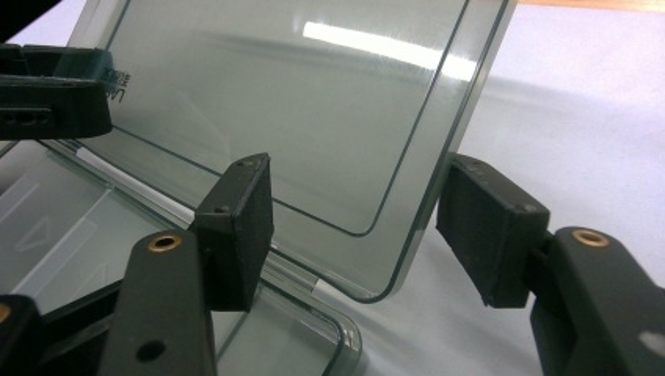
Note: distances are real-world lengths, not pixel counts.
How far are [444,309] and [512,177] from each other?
55mm

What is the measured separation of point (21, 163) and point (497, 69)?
0.23m

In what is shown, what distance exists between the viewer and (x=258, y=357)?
0.11 m

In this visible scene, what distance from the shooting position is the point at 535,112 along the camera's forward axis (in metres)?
0.14

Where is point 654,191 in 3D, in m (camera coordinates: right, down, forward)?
(0.104, 0.001, 0.109)

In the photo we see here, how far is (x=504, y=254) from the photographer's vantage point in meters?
0.07

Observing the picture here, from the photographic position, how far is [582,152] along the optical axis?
0.12 metres

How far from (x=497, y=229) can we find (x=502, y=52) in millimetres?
124

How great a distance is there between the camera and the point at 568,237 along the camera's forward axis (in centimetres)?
6.3

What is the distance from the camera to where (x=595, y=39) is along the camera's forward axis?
0.486 feet

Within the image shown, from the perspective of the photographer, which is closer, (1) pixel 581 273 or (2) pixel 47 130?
(1) pixel 581 273

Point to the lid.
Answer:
[298,101]

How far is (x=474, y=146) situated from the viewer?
0.14 m

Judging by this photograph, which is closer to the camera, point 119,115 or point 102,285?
point 102,285

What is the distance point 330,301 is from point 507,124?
0.10 metres

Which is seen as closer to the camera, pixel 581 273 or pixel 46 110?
pixel 581 273

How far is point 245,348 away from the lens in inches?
4.60

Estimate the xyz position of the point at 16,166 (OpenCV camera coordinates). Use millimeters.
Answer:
(-155, -11, 166)
